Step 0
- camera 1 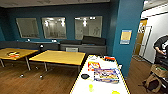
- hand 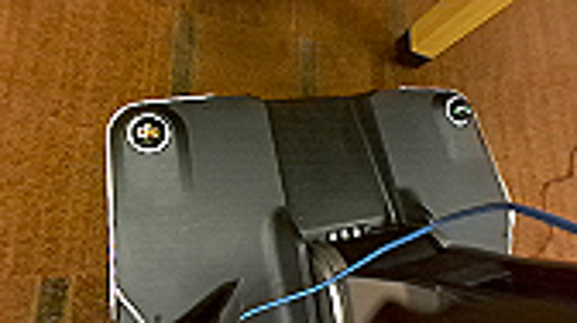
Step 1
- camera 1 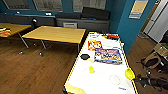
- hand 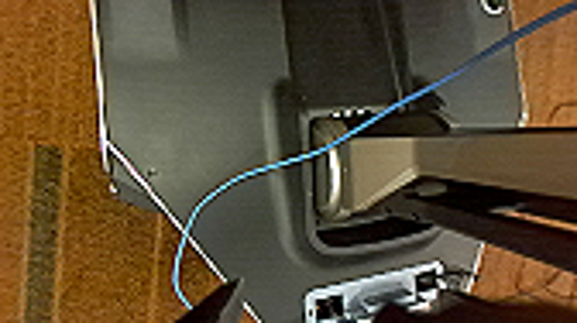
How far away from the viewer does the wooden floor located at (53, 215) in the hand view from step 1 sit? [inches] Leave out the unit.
23.5

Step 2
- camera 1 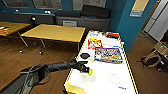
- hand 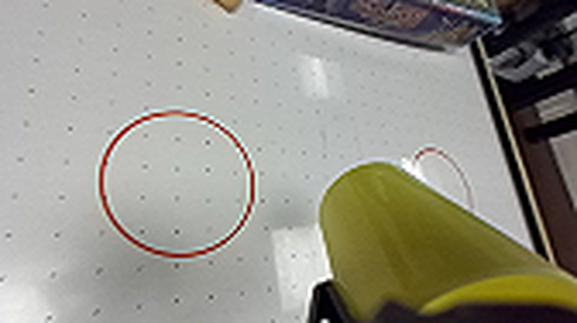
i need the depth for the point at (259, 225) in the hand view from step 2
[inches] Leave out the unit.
10.9

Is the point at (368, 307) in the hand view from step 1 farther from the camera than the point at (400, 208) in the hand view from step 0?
no

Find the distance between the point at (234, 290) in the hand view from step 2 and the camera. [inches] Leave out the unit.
9.8

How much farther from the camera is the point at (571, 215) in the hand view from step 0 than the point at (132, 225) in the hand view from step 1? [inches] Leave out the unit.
16.5

